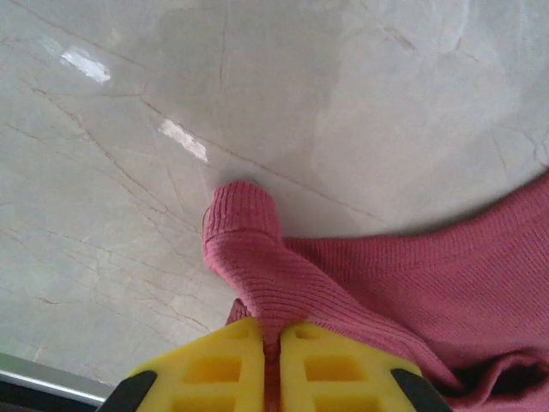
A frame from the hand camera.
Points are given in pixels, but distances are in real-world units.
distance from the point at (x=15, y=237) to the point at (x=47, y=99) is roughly 5.8 centimeters
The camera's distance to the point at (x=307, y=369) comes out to 6.6 centimeters.
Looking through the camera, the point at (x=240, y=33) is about 8.0 centimeters away.
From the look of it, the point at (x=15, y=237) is 11.7 centimeters from the camera.
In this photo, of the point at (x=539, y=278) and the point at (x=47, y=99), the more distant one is the point at (x=539, y=278).
